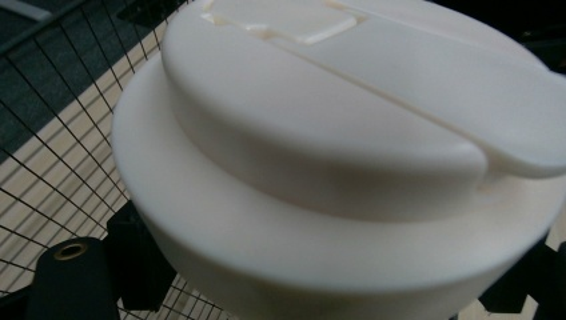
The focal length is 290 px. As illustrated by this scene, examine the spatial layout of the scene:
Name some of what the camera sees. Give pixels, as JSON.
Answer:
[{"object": "lid", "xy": [347, 148]}]

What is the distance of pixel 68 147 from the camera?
11.19 inches

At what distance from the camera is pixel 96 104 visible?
0.314 meters

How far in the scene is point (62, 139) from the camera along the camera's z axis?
0.942 feet
